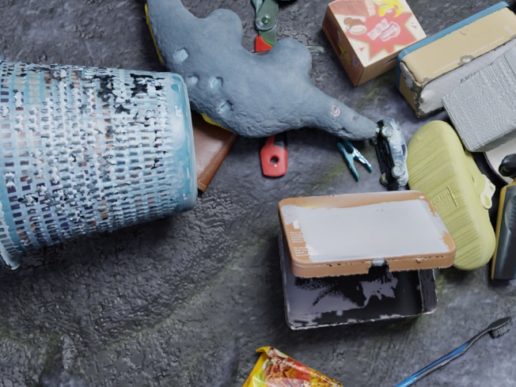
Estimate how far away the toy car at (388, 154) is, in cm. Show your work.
Edges: (384, 119), (398, 190)
Physical size ≈ 9.1 cm
Apparent size = √((398 − 384)² + (190 − 119)²) = 72 px
Focal length ≈ 730 px
Distance from the camera = focal length × physical size / apparent size = 730 × 9.1 / 72 = 92.3 cm
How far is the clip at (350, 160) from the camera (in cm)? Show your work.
Edges: (337, 141), (358, 180)
Physical size ≈ 5.7 cm
Apparent size = √((358 − 337)² + (180 − 141)²) = 44 px
Distance from the camera = focal length × physical size / apparent size = 730 × 5.7 / 44 = 94.6 cm
